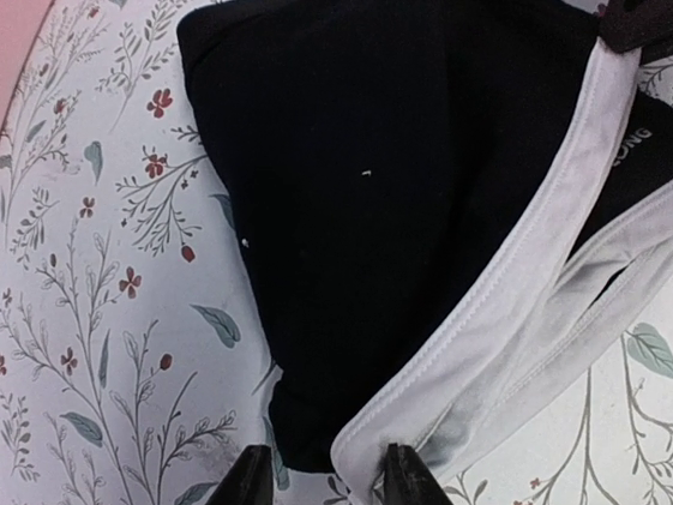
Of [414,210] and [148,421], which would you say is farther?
[148,421]

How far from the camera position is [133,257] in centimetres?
17.8

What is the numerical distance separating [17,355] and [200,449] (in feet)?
0.47

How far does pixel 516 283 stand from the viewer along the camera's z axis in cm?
11.2

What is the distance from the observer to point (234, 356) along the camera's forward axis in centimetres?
15.9

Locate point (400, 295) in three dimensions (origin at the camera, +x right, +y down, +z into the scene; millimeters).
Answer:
(21, 14, 131)

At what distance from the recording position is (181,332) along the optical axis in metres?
0.17

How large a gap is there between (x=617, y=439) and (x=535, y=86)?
13.6cm

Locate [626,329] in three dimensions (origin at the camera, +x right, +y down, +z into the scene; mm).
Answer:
(109, 28, 125)

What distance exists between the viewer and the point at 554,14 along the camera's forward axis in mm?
133

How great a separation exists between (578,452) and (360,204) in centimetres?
12.4

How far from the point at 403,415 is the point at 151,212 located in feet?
0.47

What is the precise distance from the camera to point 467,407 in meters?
0.12

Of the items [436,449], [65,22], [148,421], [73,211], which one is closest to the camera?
[436,449]

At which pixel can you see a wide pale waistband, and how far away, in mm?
[523, 316], 115 mm

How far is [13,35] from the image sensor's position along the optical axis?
21.3 cm

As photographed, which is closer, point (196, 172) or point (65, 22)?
point (196, 172)

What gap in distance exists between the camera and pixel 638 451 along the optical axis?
4.57 inches
